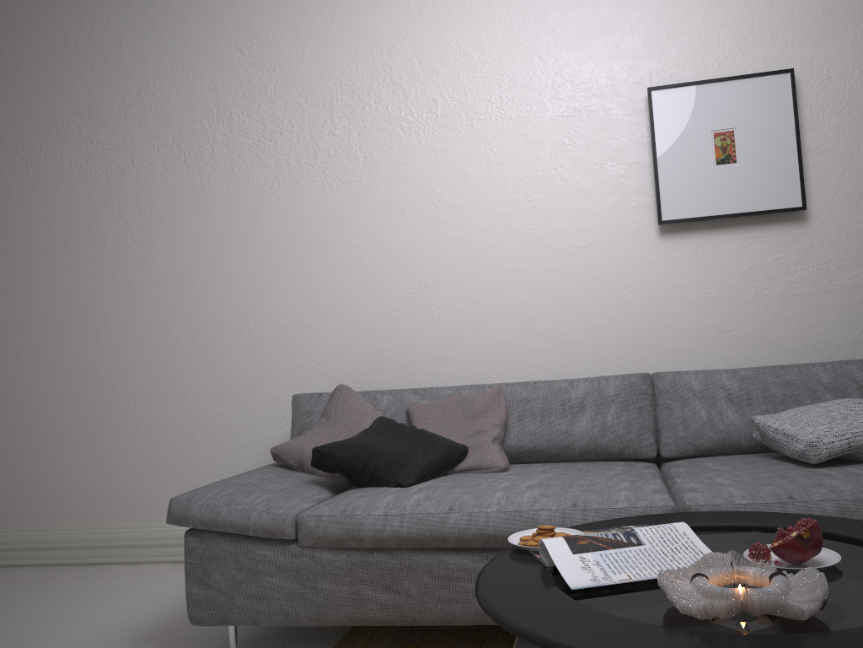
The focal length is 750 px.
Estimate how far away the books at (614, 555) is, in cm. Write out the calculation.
Endpoints: (547, 566), (703, 543)
Actual size: about 32.1 cm
Size in pixels = sqrt((703 - 547)^2 + (566 - 543)^2) = 158 px
Distance = focal length * actual size / size in pixels = 750 * 32.1 / 158 = 152.4 cm
